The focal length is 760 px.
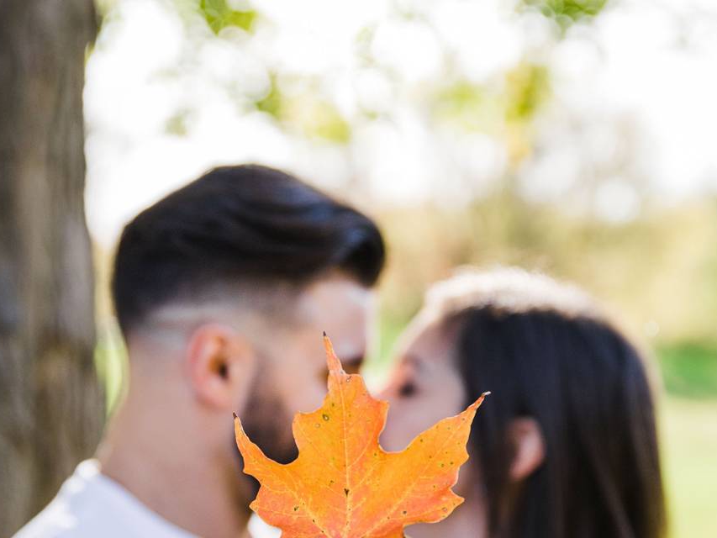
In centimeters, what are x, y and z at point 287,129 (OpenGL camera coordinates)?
(-45, 87, -477)

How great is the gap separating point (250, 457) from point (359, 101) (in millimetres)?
3921

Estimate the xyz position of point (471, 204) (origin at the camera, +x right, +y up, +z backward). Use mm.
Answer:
(1953, 1115, -13264)

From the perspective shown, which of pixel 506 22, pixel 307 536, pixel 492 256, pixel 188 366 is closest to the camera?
pixel 307 536

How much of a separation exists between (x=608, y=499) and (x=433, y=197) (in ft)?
36.9

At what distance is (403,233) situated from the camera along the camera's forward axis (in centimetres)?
1261

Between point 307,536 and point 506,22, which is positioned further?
point 506,22

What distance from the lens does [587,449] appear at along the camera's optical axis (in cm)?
204

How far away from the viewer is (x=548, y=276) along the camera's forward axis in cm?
259

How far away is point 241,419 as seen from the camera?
1.74 metres

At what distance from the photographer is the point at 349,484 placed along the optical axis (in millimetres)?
541

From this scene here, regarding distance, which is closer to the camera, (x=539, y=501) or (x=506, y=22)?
(x=539, y=501)

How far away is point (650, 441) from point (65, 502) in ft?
4.96

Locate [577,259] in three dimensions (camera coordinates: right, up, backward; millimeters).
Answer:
(3814, 169, -13364)

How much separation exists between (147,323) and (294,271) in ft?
1.21

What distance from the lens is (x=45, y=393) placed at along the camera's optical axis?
2.77m

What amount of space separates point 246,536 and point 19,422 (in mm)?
1235

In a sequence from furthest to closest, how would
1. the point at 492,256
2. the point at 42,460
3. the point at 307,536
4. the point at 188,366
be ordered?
the point at 492,256, the point at 42,460, the point at 188,366, the point at 307,536

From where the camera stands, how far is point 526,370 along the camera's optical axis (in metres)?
2.03

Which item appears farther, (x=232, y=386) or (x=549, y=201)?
(x=549, y=201)

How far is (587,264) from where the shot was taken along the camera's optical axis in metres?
13.3

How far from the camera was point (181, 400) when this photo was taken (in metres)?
1.73

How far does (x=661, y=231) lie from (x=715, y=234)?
1791mm
